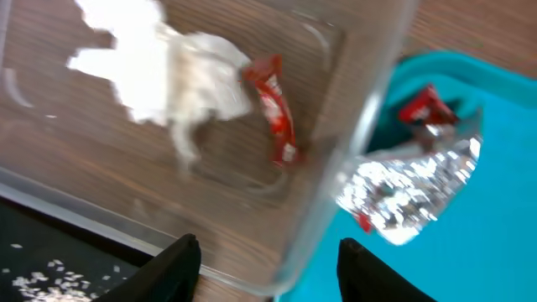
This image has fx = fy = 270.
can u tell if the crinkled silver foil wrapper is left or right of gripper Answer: Pretty sure it's right.
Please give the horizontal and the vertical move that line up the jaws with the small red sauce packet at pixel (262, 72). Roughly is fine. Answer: 1 centimetre to the left and 3 centimetres up in the end effector's frame.
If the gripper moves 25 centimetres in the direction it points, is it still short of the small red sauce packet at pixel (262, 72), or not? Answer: no
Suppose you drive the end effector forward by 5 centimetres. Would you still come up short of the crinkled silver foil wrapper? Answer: yes
